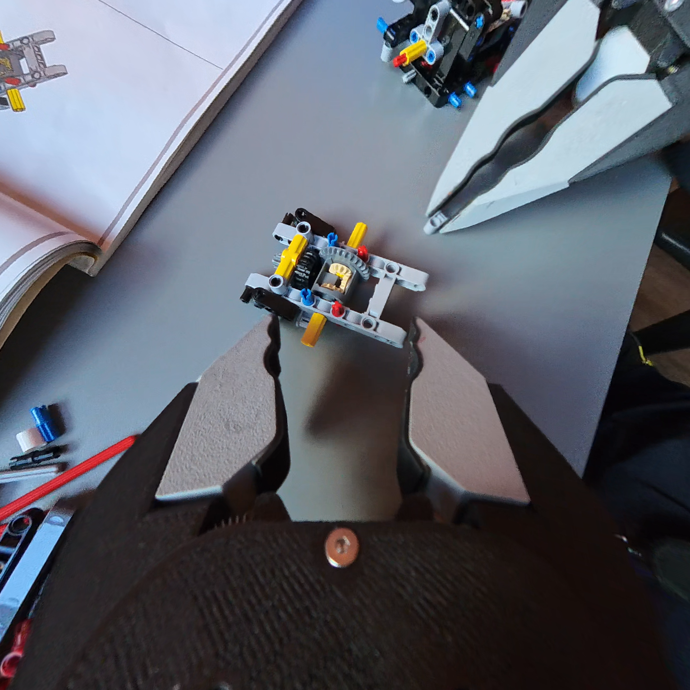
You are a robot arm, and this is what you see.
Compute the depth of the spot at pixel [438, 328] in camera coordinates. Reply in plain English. The depth is 172 millimeters.
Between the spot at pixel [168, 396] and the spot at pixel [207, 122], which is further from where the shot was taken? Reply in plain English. The spot at pixel [207, 122] sits farther back.
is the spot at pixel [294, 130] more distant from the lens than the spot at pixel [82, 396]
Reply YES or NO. YES
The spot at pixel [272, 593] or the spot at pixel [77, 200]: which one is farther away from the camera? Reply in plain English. Probably the spot at pixel [77, 200].
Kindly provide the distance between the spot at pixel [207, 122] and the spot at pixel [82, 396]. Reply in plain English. About 163 millimeters.
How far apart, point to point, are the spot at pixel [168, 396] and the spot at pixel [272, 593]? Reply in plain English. roughly 122 millimeters
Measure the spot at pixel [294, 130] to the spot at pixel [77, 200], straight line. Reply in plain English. About 124 millimeters, straight-line.
